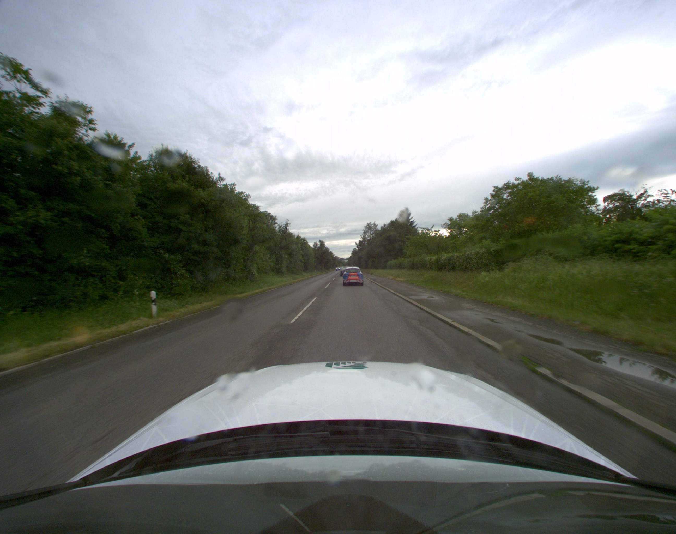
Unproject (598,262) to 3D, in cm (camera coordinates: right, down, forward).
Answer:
(978, -12, 968)

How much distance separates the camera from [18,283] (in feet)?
26.4

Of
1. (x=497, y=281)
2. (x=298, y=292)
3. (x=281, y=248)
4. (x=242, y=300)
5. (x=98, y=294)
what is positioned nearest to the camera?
(x=98, y=294)

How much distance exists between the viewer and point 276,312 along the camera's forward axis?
9.00 metres

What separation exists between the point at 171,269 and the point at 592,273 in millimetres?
19096

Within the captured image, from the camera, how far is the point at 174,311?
977 centimetres

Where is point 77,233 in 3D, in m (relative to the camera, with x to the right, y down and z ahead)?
(-9.89, -1.19, 9.44)

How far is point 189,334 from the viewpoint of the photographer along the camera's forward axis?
656 cm

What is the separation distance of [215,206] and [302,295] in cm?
762

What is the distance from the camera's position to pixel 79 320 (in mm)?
8223

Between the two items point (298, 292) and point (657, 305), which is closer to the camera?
point (657, 305)

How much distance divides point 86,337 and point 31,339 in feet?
5.59

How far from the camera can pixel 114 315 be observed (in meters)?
9.48

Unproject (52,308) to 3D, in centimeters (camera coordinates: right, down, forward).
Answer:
(-1046, 151, 910)

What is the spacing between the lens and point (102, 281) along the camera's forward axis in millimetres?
10850

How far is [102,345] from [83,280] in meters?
6.20

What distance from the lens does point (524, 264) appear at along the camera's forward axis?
12745 millimetres

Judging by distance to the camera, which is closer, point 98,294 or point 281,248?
point 98,294

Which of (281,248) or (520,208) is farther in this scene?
(281,248)

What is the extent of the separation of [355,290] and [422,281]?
6.90 m

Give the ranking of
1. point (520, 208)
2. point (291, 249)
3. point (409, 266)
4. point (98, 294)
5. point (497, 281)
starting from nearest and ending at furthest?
1. point (98, 294)
2. point (497, 281)
3. point (520, 208)
4. point (409, 266)
5. point (291, 249)

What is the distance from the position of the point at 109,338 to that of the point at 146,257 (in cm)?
919

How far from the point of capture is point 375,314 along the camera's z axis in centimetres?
807
